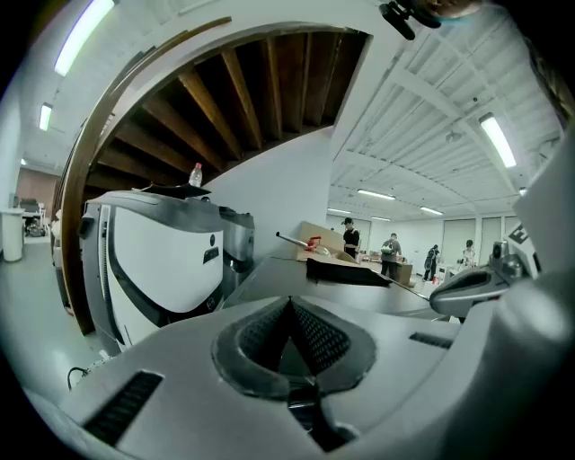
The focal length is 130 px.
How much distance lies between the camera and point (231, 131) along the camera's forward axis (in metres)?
1.142

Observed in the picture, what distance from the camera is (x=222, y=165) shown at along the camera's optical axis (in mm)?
1491

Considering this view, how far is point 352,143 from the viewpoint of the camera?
1.929m

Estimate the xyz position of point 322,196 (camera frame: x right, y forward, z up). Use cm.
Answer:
(44.8, 167.4, 43.1)

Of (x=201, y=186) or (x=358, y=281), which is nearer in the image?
(x=358, y=281)

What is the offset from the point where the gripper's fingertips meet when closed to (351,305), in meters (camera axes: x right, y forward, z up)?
(0.149, 0.180, -0.133)

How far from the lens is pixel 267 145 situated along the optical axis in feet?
4.934

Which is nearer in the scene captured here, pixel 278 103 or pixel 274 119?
pixel 278 103

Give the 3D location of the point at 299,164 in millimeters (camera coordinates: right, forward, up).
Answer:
(147, 1592, 813)

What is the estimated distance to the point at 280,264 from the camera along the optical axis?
601 mm

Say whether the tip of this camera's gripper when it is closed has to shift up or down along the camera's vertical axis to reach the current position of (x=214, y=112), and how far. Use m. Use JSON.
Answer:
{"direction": "up", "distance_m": 0.981}

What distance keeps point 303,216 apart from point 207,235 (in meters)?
1.277

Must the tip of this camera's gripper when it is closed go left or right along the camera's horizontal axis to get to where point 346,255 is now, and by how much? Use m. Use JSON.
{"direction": "right", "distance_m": 0.635}

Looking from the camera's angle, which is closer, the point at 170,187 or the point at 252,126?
the point at 170,187

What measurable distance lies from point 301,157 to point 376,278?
1.575 meters

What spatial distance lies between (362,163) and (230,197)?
7.941 ft

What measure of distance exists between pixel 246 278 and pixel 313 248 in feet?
2.347

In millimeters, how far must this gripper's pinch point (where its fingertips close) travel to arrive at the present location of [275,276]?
351

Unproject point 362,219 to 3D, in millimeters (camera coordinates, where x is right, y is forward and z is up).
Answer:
(2771, 4662, 383)

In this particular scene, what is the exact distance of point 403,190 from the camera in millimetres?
2952

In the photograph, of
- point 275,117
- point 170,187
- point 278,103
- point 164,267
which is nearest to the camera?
point 164,267

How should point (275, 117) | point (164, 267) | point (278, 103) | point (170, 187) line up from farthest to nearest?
point (275, 117) > point (278, 103) > point (170, 187) > point (164, 267)

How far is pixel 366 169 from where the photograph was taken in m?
2.553

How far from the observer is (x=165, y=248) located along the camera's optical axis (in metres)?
0.329

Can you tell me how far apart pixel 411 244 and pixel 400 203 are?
1805 mm

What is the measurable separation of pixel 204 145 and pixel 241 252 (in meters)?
1.093

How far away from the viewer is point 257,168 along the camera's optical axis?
61.23 inches
